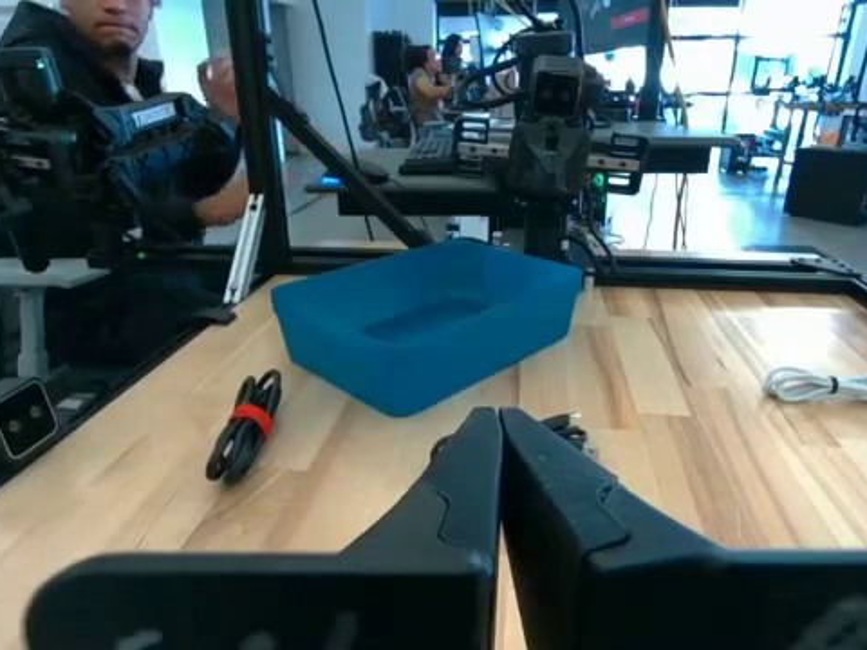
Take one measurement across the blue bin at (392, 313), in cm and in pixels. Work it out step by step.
Actual span ≈ 27.4 cm
Edges: (299, 363), (581, 285)
Span in pixels = √((581 − 299)² + (363 − 285)²) = 293 px
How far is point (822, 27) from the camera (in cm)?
392.2
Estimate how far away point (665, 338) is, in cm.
58.7
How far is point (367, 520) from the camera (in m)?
0.352
